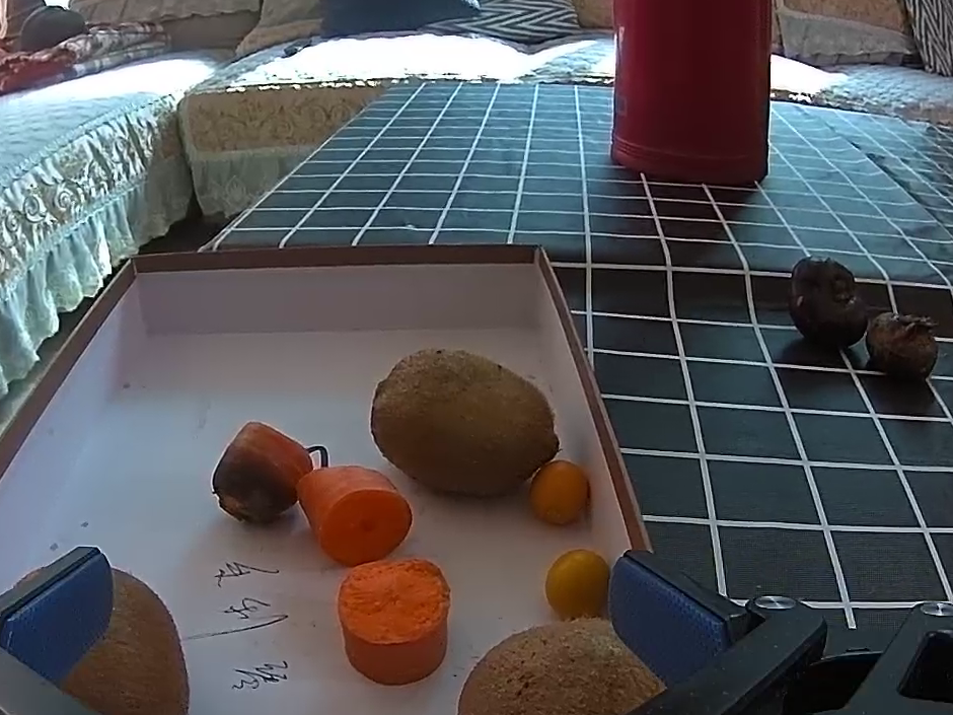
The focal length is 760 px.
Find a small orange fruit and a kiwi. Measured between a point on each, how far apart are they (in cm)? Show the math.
Small orange fruit: pixel (558, 494), depth ≈ 25.2 cm
Kiwi: pixel (456, 421), depth ≈ 25.5 cm
Difference across the image ≈ 4.3 cm
Depth difference = 25.5 - 25.2 = 0.3 cm
Straight-line distance = sqrt(difference across the image^2 + depth difference^2) = sqrt(4.3^2 + 0.3^2) = 4.3 cm
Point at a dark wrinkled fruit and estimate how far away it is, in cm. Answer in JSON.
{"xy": [828, 310], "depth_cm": 33.7}
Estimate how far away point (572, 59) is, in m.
1.361
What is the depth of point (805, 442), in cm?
28.6
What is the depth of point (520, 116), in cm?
72.6
